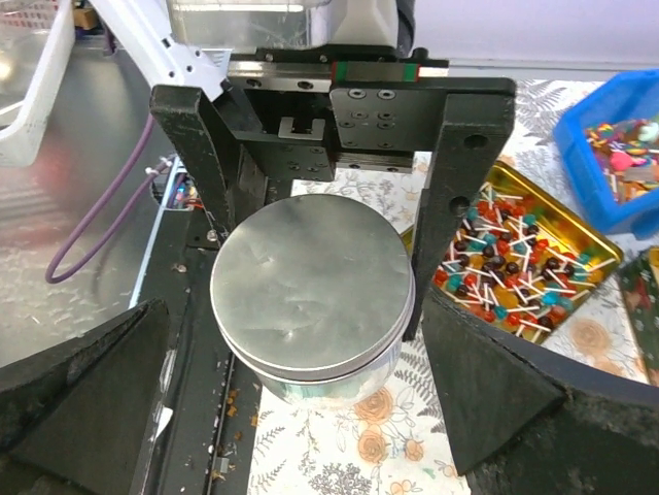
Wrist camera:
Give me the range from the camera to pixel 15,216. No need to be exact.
56 cm.
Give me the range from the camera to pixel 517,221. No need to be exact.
53 cm.
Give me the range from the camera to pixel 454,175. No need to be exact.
17 cm.
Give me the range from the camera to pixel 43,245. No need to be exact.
54 cm.
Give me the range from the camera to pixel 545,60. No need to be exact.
74 cm.
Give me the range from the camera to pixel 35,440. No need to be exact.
7 cm.
